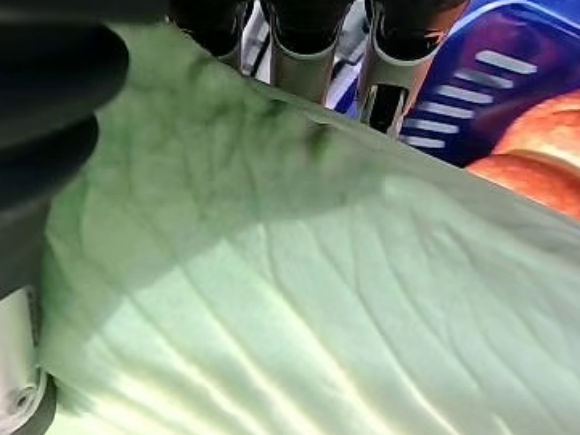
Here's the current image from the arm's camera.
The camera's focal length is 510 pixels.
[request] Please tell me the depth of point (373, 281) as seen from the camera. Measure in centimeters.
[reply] 8.7
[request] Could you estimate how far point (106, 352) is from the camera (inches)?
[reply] 3.2
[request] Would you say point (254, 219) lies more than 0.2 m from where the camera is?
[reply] no
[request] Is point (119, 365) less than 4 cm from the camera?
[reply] no
